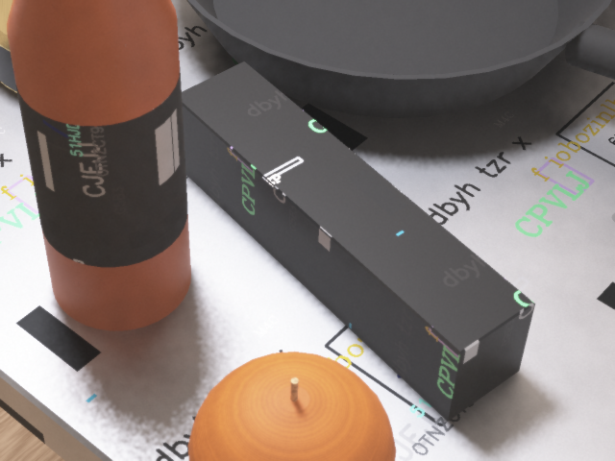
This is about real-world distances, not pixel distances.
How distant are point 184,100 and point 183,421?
5.80 inches

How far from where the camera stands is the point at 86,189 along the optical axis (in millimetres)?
481

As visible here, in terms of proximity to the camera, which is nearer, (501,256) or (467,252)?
(467,252)

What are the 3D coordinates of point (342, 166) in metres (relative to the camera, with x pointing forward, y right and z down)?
(0.549, 0.015, -0.027)

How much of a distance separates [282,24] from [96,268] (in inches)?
8.58

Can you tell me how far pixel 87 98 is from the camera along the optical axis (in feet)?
1.471

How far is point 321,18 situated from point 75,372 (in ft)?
0.827

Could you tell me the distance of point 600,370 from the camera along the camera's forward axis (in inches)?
21.04

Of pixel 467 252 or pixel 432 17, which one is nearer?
pixel 467 252

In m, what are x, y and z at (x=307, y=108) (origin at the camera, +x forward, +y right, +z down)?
(0.641, 0.000, -0.060)

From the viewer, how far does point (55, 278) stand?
53.6cm

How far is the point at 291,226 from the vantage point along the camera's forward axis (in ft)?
1.782

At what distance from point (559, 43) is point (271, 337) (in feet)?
0.655

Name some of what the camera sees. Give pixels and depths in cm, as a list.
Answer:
- box [355,240]: 52.0 cm

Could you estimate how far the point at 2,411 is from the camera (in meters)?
1.630

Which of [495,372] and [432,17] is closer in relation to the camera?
[495,372]

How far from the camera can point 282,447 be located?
0.428 meters

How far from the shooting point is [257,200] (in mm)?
558
